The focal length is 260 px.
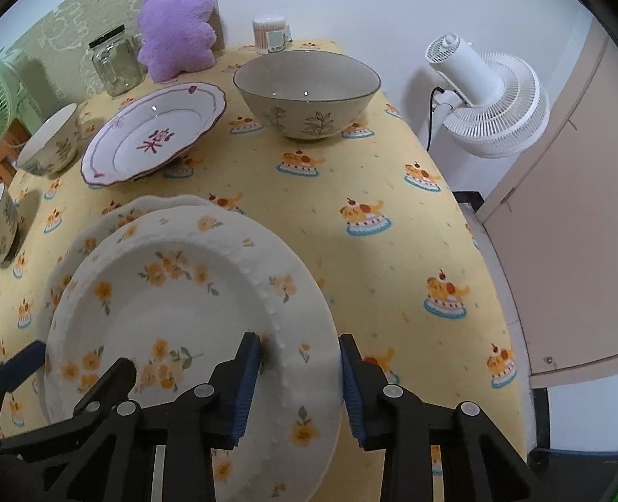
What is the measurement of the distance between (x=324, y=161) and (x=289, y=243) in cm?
9.2

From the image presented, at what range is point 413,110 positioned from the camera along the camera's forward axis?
63.1 centimetres

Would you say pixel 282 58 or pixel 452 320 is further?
pixel 282 58

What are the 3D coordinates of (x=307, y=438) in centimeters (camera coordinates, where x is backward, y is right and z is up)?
(-9.3, 0.0, -8.1)

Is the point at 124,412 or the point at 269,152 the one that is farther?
the point at 269,152

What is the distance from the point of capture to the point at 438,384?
145 millimetres

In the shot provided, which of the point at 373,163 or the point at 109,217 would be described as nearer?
the point at 109,217

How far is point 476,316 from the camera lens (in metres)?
0.167

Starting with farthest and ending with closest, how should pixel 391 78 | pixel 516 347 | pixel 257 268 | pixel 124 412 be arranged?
pixel 516 347, pixel 391 78, pixel 257 268, pixel 124 412

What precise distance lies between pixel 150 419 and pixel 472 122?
622mm

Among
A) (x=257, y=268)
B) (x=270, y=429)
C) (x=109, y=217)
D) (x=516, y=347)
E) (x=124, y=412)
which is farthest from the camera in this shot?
(x=516, y=347)

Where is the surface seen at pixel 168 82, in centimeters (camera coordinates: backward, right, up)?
(-32.7, -22.8, 29.0)

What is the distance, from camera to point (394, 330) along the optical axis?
0.533 feet

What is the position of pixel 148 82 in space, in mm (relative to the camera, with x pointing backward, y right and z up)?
(-340, -286, 319)

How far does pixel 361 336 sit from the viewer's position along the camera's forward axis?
160 mm

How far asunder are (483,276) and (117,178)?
1.069 feet

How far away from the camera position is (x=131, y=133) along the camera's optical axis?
0.251 m

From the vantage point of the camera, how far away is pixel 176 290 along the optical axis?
0.486ft

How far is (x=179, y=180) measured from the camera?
0.218 meters

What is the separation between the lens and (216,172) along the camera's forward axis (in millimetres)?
221

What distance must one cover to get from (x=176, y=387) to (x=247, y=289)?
7.9 centimetres

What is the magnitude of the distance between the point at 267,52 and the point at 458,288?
1.501ft

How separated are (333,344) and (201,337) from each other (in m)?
0.081
